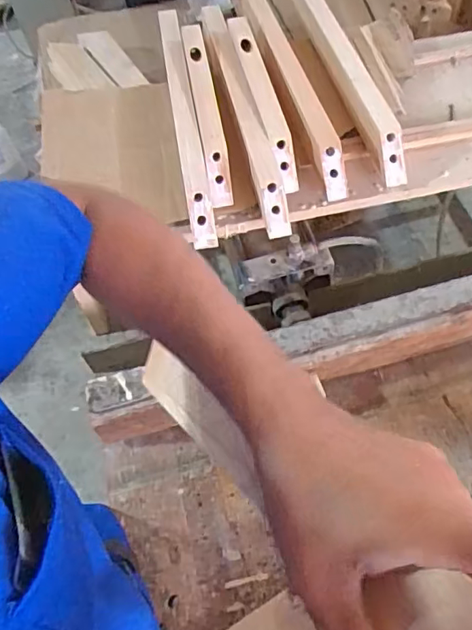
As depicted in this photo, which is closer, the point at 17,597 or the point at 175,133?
the point at 17,597

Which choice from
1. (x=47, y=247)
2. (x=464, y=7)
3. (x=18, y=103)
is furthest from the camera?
(x=18, y=103)

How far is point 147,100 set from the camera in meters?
0.726

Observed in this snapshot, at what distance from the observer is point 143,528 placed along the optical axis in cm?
68.1

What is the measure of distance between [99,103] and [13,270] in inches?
20.48

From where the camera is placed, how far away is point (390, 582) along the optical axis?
10.82 inches

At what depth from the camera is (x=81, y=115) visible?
76.6 centimetres

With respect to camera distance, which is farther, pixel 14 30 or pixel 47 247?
pixel 14 30

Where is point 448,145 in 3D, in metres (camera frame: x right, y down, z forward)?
(0.300, -0.239, 0.721)

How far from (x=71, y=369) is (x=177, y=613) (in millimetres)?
1103

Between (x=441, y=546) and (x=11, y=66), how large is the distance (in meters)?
2.682

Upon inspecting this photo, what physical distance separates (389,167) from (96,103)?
1.407 ft

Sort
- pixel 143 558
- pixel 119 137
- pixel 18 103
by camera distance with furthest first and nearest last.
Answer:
pixel 18 103 > pixel 119 137 > pixel 143 558

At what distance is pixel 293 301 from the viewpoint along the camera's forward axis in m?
0.750

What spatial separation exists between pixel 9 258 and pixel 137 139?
472mm

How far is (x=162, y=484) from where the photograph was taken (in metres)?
0.709

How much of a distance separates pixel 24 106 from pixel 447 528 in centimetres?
240.3

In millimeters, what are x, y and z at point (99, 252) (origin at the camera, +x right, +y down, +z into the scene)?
(-92, -44, 360)

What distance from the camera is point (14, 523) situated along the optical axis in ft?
0.913

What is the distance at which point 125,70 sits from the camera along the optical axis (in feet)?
3.676

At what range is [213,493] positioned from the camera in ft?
2.300

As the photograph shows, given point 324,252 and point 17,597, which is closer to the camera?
point 17,597

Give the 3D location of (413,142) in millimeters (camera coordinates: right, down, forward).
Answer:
(250, -243, 719)
